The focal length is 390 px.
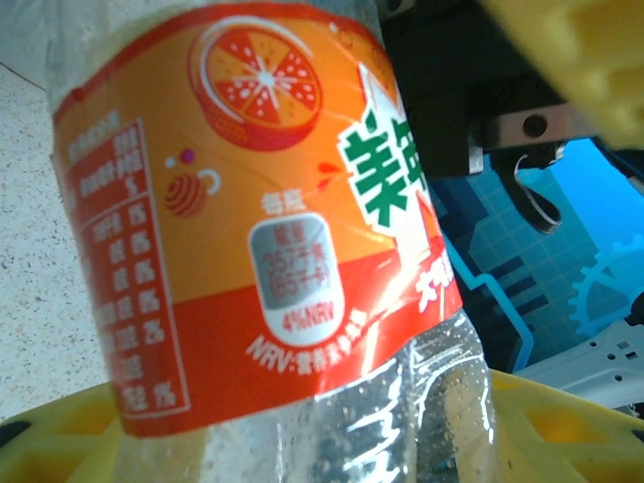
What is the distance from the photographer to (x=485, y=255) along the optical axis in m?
0.661

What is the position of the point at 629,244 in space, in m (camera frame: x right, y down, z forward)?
(0.453, 0.005, 0.570)

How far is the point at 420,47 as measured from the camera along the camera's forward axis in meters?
0.111

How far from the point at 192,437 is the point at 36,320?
282 millimetres

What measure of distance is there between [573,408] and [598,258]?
652 mm

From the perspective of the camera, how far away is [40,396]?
0.806 feet

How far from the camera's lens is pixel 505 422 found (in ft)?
0.212

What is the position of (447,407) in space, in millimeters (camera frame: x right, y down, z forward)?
(20, 27, 63)

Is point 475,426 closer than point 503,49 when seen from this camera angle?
Yes

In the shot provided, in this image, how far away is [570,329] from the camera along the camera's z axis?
67.5 cm

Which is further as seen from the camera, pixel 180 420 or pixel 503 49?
pixel 503 49

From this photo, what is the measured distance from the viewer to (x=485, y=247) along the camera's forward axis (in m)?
0.654

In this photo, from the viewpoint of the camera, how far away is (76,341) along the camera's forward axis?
0.283m

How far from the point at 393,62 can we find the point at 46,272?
29.8 cm

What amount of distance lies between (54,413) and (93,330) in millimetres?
268

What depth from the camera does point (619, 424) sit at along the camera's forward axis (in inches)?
2.50

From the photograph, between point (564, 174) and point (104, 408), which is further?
point (564, 174)

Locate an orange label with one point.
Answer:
(253, 231)
